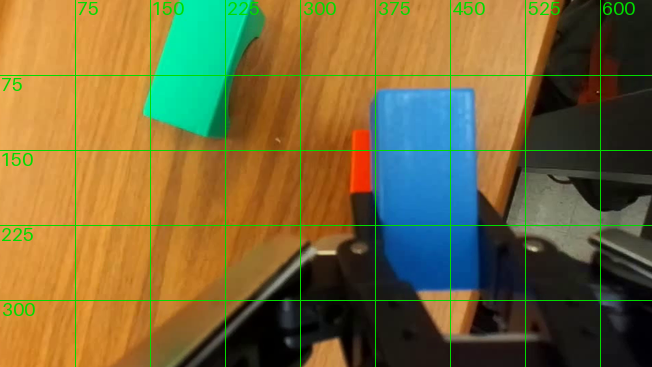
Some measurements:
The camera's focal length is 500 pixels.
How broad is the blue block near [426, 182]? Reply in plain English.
Close to 0.032 m.
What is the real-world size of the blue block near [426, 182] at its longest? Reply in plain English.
About 0.062 m.
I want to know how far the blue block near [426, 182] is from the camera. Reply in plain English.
That's 0.154 m.
